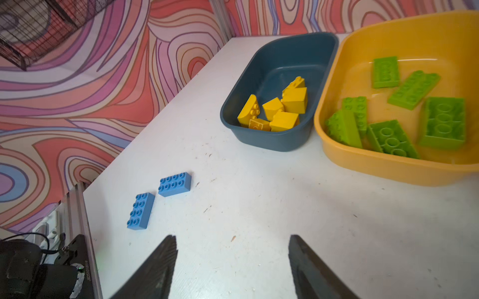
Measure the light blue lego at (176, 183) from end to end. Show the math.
Real size ≈ 6.6 cm
Endpoints: (158, 188), (191, 180)
Apparent size = sqrt((191 - 158)^2 + (188 - 180)^2) = 34 px
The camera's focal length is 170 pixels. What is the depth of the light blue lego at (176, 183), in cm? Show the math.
Depth = focal length * real size / apparent size = 170 * 6.6 / 34 = 33.0 cm
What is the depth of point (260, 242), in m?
0.234
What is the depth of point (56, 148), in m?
0.469
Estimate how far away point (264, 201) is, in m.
0.262
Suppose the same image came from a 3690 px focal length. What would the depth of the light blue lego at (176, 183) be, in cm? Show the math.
Depth = focal length * real size / apparent size = 3690 * 6.6 / 34 = 716.3 cm
